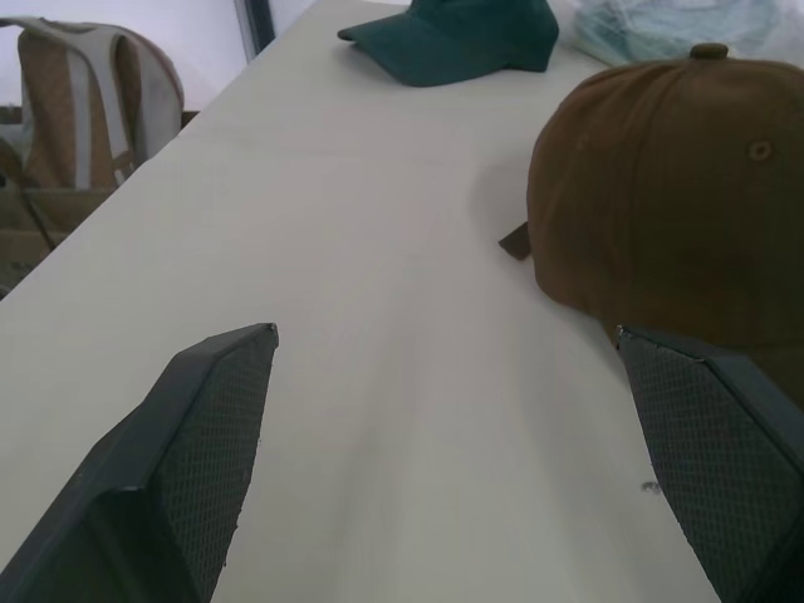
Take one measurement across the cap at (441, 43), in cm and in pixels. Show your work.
Real size ≈ 20.6 cm
Edge pixels: (356, 43), (554, 43)
Size in the image = 554 − 356 = 198 px
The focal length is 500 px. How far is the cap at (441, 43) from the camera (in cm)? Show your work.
Depth = focal length × real size ÷ size in the image = 500 × 20.6 ÷ 198 = 52.0 cm
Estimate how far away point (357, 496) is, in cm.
20.0
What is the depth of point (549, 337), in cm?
26.5
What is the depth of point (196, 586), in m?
0.064
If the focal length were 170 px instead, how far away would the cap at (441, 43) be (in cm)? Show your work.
Depth = focal length × real size ÷ size in the image = 170 × 20.6 ÷ 198 = 17.7 cm
